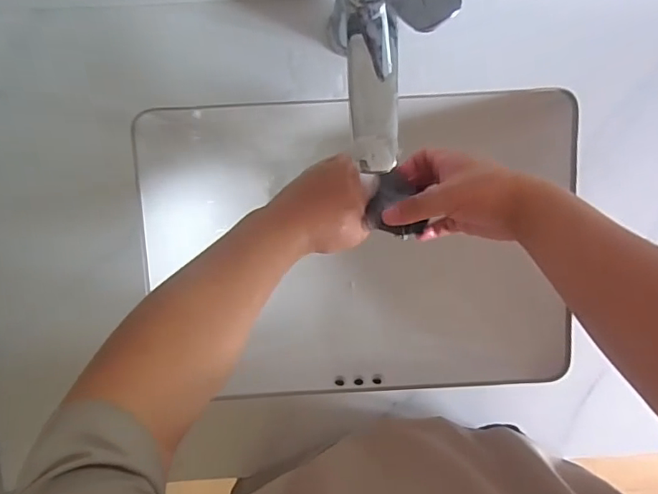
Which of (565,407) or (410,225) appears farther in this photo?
(565,407)

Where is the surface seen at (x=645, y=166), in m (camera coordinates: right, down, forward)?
(0.322, -0.081, 0.539)

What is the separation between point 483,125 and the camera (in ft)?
1.776

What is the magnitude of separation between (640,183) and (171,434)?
0.513 meters

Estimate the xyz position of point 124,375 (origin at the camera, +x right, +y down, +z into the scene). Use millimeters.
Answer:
(-129, 81, 306)

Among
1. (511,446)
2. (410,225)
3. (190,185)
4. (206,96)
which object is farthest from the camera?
(190,185)

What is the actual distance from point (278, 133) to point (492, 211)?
292 mm

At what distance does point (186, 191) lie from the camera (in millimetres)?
555

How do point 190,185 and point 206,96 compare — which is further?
point 190,185

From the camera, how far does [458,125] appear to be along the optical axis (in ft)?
1.788

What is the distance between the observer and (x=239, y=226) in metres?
0.426

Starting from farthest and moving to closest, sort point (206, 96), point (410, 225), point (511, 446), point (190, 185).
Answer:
point (190, 185)
point (206, 96)
point (410, 225)
point (511, 446)

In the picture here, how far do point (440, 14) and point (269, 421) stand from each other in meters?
0.395

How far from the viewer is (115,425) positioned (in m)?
0.279

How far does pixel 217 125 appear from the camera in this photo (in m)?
0.559

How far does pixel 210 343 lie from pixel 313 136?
34.9 cm

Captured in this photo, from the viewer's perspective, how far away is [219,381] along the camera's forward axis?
1.195 feet

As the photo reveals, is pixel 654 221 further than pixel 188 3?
Yes

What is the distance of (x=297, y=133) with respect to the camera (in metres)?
0.621

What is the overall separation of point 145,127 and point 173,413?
0.301 metres

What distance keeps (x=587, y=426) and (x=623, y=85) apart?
357 millimetres

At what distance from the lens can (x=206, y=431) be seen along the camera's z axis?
0.479 metres

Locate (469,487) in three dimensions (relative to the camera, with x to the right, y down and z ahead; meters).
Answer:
(0.088, 0.153, 0.316)
